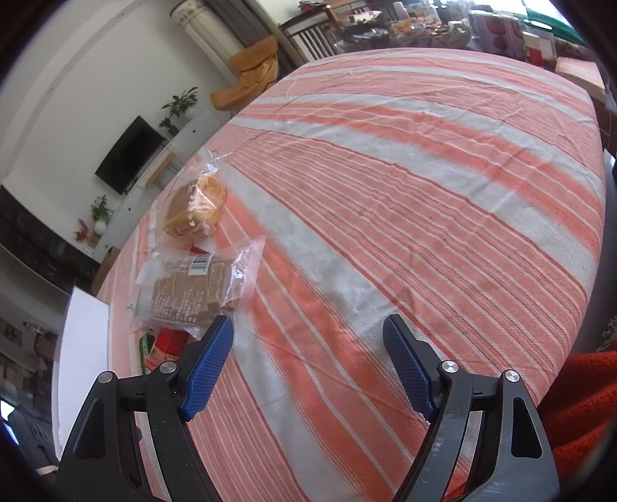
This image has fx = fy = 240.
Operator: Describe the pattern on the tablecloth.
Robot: The tablecloth has coral-pink and whitish stripes of varying widths.
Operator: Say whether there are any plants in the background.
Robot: Yes, there are green plants in the background on the left.
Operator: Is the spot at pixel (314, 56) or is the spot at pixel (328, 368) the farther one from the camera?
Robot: The spot at pixel (314, 56).
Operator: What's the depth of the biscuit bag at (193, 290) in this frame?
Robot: 16.9 cm.
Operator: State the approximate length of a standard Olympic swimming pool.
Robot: About 50 metres.
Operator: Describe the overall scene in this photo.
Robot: A tilted view shows a cloth-covered table in a room, with a few packaged items gathered on its left side and two dark gripper fingers with blue pads in the foreground. Behind the table there are a white wall, a dark screen, some plants and a tan leather-like chair. More assorted items are cluttered at the far end.
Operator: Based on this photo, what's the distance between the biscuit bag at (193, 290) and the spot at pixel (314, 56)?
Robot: 239.5 cm.
